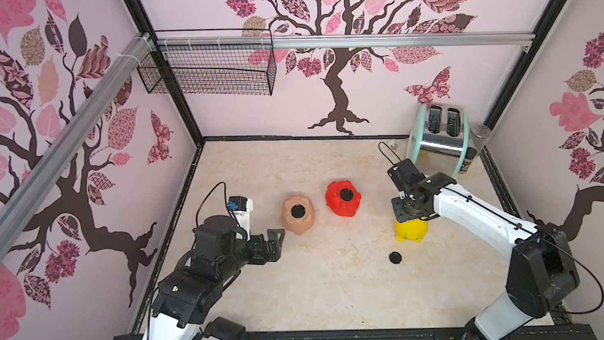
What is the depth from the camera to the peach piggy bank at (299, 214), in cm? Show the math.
Real span ≈ 12.9 cm
Edges: (299, 194), (299, 234)
Apparent span = 234 − 194 = 40 px
Focal length ≈ 300 px
Depth = focal length × real span ÷ apparent span = 300 × 12.9 ÷ 40 = 96.8 cm
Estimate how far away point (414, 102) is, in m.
1.172
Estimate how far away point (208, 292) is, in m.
0.477
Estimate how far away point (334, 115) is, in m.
1.215
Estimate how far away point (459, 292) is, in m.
0.854
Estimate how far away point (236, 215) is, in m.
0.619
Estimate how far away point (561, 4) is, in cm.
85.2
